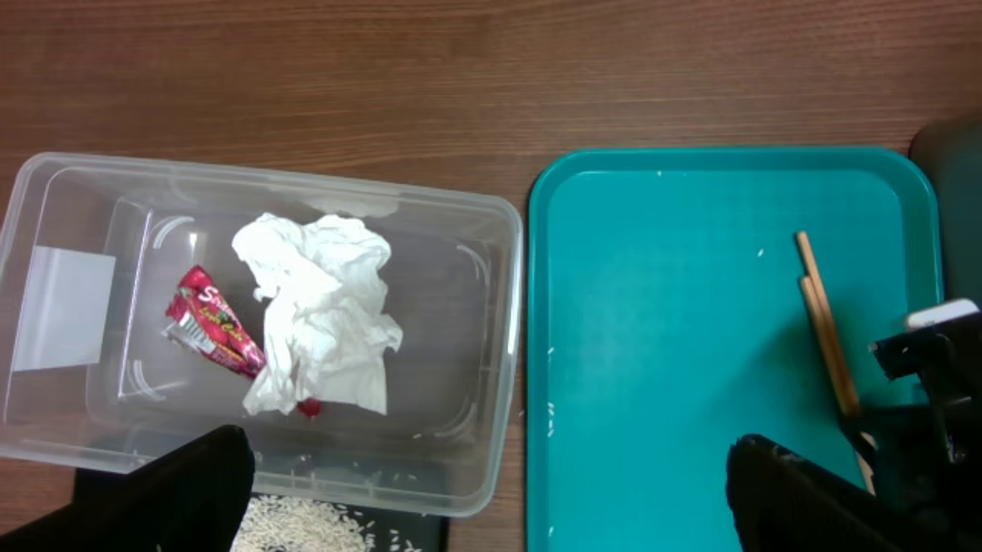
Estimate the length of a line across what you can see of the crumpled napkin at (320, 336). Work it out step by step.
True size ≈ 12.9 cm
Endpoints: (313, 221), (325, 400)
Apparent size = √((325 - 313)² + (400 - 221)²) = 179 px
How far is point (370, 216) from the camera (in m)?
0.375
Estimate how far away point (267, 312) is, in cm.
32.8
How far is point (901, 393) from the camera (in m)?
0.368
